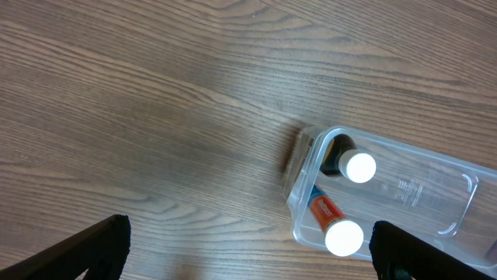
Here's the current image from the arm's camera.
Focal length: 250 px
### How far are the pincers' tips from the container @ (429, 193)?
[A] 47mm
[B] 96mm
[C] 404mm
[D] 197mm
[C] 404mm

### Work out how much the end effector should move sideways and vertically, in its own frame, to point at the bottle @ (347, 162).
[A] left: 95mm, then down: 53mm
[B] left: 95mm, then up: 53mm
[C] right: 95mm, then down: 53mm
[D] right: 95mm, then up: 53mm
[C] right: 95mm, then down: 53mm

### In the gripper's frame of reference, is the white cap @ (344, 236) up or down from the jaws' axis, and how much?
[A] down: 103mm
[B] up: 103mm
[A] down: 103mm

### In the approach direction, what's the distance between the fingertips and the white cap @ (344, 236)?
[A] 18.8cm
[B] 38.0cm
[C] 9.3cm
[C] 9.3cm

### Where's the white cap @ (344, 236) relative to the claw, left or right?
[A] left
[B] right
[B] right

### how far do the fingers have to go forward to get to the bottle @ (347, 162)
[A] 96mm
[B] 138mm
[B] 138mm

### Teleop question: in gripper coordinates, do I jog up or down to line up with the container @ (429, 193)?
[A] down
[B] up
[A] down

